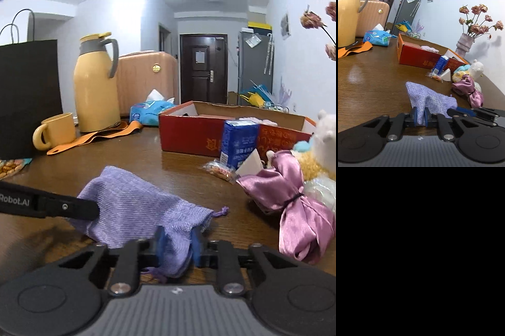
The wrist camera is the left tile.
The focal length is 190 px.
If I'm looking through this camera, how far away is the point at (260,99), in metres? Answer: 2.345 metres
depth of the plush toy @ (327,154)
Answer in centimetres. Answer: 16.4 centimetres
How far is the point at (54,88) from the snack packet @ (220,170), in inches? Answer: 21.1 inches
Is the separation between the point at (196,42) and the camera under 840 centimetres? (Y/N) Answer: Y
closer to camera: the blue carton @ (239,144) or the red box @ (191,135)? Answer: The blue carton
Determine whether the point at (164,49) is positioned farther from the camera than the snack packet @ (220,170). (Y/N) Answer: Y
